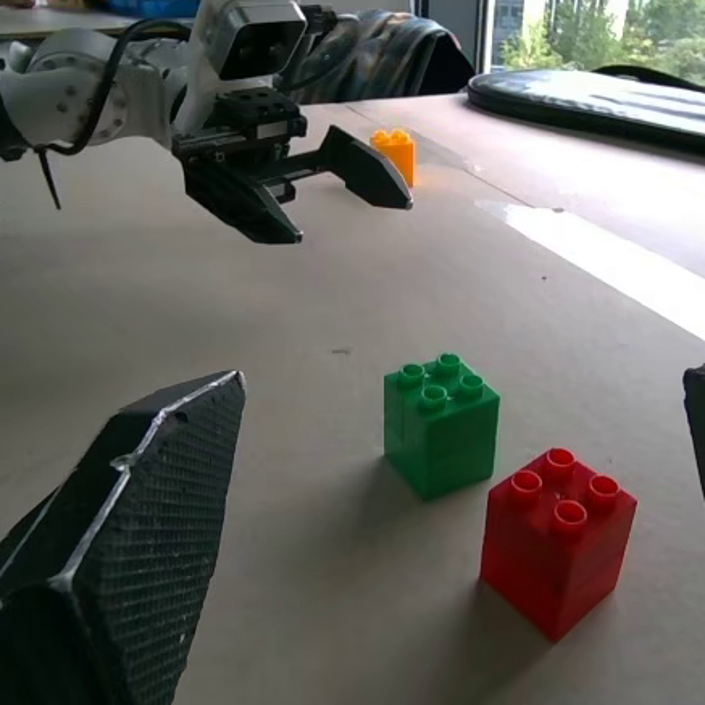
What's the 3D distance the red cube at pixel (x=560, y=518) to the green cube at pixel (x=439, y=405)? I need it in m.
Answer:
0.06 meters
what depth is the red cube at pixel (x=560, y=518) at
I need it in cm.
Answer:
17 centimeters
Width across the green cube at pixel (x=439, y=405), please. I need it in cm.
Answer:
4 centimeters
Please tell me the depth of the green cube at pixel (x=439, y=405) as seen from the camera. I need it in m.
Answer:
0.22 meters
